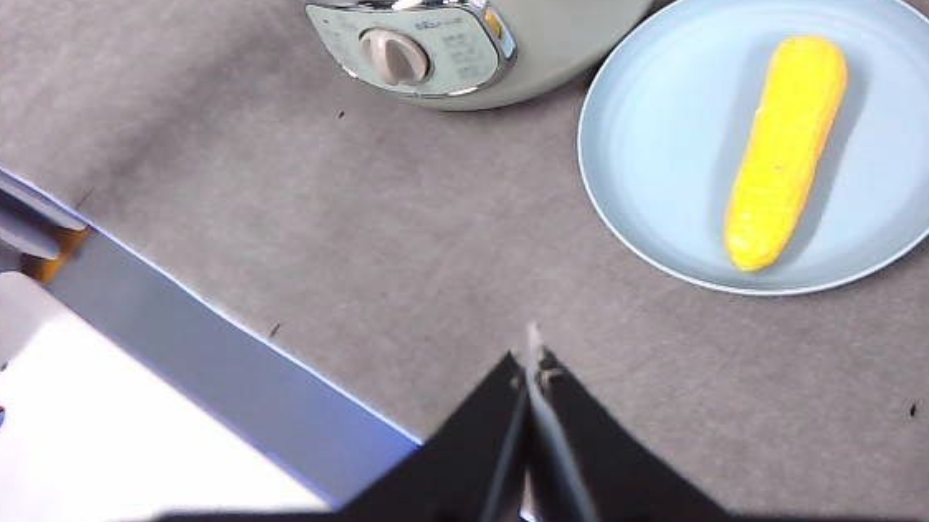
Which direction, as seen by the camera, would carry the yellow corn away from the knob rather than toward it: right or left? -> Right
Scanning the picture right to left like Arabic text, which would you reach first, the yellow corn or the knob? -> The yellow corn
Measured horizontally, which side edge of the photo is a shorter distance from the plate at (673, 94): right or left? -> Right
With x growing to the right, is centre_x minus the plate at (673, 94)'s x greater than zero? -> No
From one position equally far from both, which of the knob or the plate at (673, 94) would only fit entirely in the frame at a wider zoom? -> The plate
